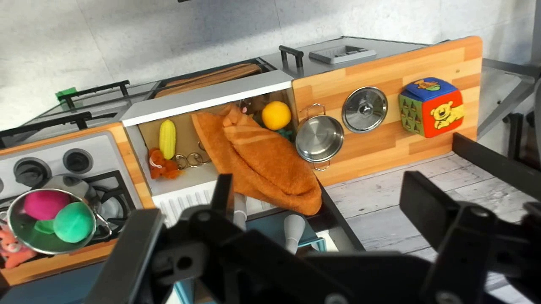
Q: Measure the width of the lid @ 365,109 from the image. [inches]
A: Probably around 3.7 in.
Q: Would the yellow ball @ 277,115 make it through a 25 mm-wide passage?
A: no
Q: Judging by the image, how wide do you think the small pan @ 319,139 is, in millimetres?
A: Close to 90 mm.
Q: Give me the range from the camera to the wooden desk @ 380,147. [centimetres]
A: Around 64.5 cm.
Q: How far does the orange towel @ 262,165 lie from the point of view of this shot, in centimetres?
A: It's about 57.4 cm away.
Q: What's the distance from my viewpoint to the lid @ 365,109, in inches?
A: Its depth is about 23.9 in.
